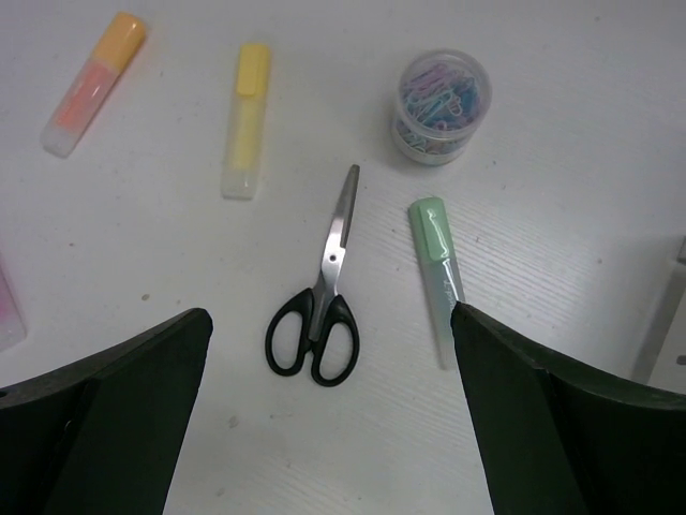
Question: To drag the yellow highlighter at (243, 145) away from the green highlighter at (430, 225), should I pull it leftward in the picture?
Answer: yes

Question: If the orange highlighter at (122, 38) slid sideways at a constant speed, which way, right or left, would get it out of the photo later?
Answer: right

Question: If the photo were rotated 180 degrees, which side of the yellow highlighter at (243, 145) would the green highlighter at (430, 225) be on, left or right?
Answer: left

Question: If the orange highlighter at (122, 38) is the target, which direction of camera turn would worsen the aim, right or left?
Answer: right

